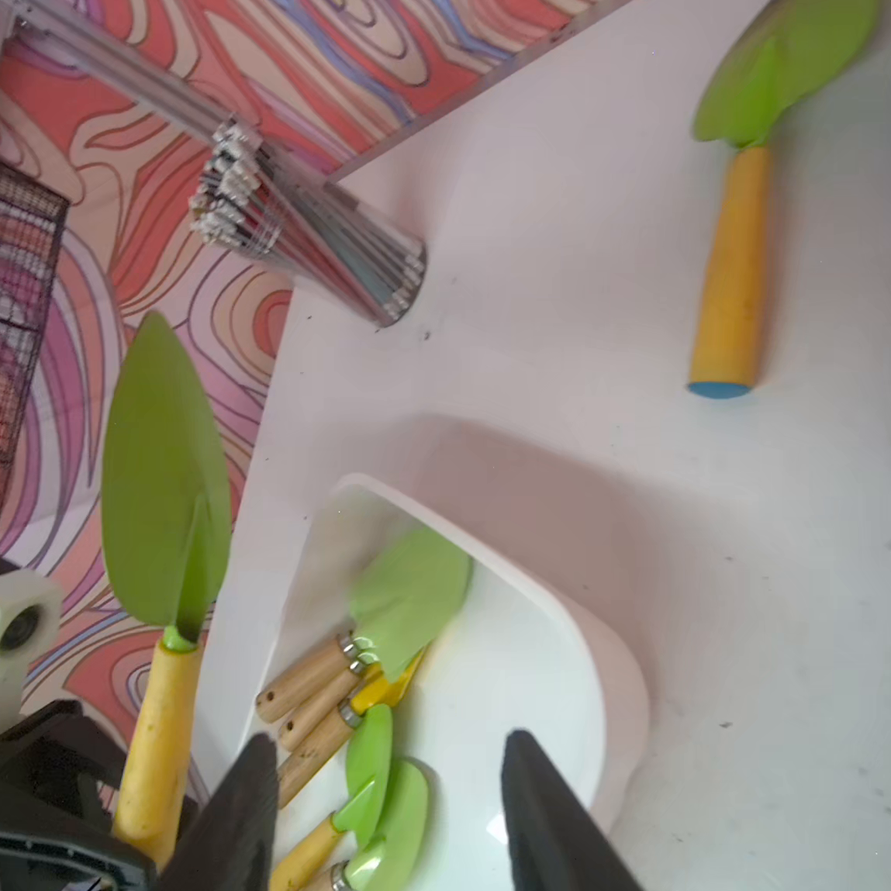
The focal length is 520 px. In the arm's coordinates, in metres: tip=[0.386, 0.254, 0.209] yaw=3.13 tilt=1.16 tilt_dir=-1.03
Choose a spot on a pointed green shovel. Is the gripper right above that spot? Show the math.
Pointed green shovel: at (166, 486)
Where the gripper would land: (764, 744)
Error right in the picture: about -0.105 m
Error up in the picture: about 0.079 m
Picture right, in the arm's axes = (cos(yaw), sin(yaw)) = (cos(3.13), sin(3.13)) = (-1.000, 0.012)
Picture up, in the arm's axes = (-sin(yaw), cos(yaw)) = (-0.012, -1.000)
Move = error right * picture right + error up * picture up = -0.105 * (-1.000, 0.012) + 0.079 * (-0.012, -1.000) = (0.104, -0.080) m
Target = tip + move = (0.386, 0.254) + (0.104, -0.080) = (0.490, 0.174) m
Distance to move = sqrt(0.104^2 + (-0.080)^2) = 0.131 m
Lined up (within 0.02 m)? 0.131 >= 0.02, so no
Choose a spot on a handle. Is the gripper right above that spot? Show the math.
Handle: at (730, 327)
Where the gripper would land: (764, 744)
Error right in the picture: about 0.037 m, ignoring height (the point only appears left of the landing spot because of the viewpoint)
Error up in the picture: about 0.155 m
Picture right, in the arm's axes = (cos(yaw), sin(yaw)) = (cos(3.13), sin(3.13)) = (-1.000, 0.012)
Picture up, in the arm's axes = (-sin(yaw), cos(yaw)) = (-0.012, -1.000)
Move = error right * picture right + error up * picture up = 0.037 * (-1.000, 0.012) + 0.155 * (-0.012, -1.000) = (-0.039, -0.155) m
Target = tip + move = (0.386, 0.254) + (-0.039, -0.155) = (0.347, 0.099) m
Distance to move = sqrt((-0.039)^2 + (-0.155)^2) = 0.160 m
Lined up (within 0.02 m)? 0.160 >= 0.02, so no
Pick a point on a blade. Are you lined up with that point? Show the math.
Blade: at (409, 592)
Where the gripper would land: (764, 744)
Error right in the picture: about -0.187 m
Error up in the picture: about 0.083 m
Picture right, in the arm's axes = (cos(yaw), sin(yaw)) = (cos(3.13), sin(3.13)) = (-1.000, 0.012)
Picture up, in the arm's axes = (-sin(yaw), cos(yaw)) = (-0.012, -1.000)
Move = error right * picture right + error up * picture up = -0.187 * (-1.000, 0.012) + 0.083 * (-0.012, -1.000) = (0.186, -0.085) m
Target = tip + move = (0.386, 0.254) + (0.186, -0.085) = (0.572, 0.169) m
Distance to move = sqrt(0.186^2 + (-0.085)^2) = 0.205 m
Lined up (within 0.02 m)? 0.205 >= 0.02, so no
